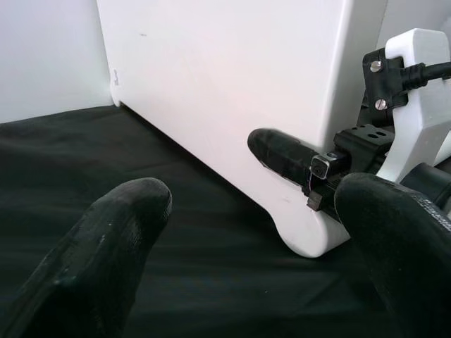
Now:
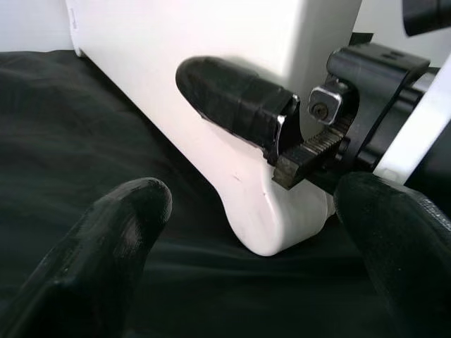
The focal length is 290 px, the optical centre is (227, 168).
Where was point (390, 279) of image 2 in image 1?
on the gripper
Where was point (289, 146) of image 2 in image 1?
moved
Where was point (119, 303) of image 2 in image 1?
on the gripper
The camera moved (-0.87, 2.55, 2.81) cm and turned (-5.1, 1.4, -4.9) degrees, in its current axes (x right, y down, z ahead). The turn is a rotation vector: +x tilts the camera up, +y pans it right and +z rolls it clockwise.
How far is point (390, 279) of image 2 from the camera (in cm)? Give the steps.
In image 1: it moves with the camera, so can't triangulate
Depth ≈ 7.1 cm
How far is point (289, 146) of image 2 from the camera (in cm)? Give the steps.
In image 1: it moved, so can't triangulate
Depth ≈ 11.8 cm
